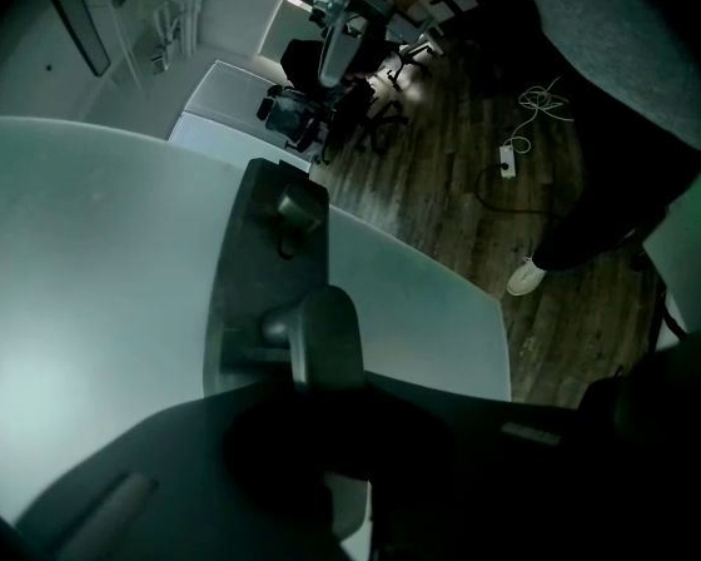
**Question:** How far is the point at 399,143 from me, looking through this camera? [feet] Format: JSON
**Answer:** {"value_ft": 4.8}

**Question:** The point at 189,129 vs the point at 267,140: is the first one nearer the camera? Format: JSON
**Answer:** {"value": true}

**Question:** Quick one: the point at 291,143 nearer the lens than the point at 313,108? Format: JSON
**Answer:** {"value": false}

